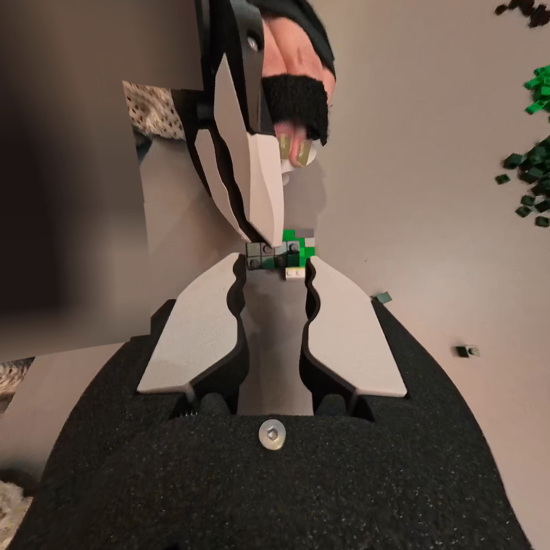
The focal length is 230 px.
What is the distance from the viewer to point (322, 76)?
0.476 feet

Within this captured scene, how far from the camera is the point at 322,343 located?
7.5cm

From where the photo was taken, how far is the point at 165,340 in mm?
75

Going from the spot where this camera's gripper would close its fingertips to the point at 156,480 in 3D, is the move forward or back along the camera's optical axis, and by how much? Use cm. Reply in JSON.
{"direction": "back", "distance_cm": 10.1}

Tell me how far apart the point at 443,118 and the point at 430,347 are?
0.738 ft

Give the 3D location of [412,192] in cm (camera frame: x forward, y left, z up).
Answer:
(21.2, -12.7, 7.6)

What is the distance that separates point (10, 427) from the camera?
0.605 ft

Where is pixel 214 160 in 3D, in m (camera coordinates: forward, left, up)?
(0.142, 0.037, 0.070)

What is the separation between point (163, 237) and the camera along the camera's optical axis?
0.222 meters

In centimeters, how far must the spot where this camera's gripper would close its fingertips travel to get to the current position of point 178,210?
13.9

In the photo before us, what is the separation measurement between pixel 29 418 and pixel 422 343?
1.038 ft

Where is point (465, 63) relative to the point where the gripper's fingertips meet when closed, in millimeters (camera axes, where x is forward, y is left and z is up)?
(105, -204, 218)

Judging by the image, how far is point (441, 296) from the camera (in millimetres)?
185

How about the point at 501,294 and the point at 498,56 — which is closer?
the point at 501,294

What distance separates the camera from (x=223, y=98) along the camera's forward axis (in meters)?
0.116

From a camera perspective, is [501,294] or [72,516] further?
[501,294]

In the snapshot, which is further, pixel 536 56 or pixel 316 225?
pixel 536 56

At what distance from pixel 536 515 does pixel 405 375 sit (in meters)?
0.189

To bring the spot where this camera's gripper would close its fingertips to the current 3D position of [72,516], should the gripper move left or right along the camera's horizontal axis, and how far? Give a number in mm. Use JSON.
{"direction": "left", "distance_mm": 34}

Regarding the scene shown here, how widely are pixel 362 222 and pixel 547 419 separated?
0.612ft

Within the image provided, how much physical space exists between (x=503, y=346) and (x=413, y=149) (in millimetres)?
186

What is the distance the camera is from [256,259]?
0.134 metres

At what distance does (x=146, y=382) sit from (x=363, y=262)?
17.9 cm

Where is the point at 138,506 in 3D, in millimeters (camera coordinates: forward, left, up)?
(40, 24, -40)

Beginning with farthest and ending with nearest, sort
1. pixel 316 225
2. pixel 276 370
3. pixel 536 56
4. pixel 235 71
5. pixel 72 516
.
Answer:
pixel 536 56, pixel 316 225, pixel 276 370, pixel 235 71, pixel 72 516

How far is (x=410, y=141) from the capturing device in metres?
0.228

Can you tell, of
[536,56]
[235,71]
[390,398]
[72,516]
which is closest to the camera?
[72,516]
